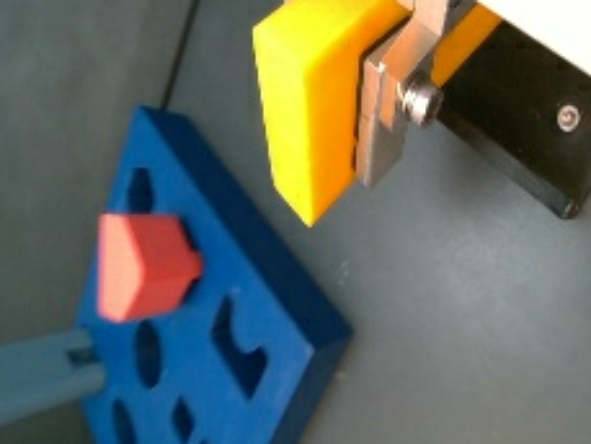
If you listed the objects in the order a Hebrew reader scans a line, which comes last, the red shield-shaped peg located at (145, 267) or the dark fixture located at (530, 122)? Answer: The red shield-shaped peg.
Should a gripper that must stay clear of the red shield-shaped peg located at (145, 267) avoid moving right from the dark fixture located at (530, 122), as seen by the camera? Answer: No.
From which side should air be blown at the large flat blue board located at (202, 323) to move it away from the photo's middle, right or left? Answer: Right.
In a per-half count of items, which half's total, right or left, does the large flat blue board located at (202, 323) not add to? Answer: Right.
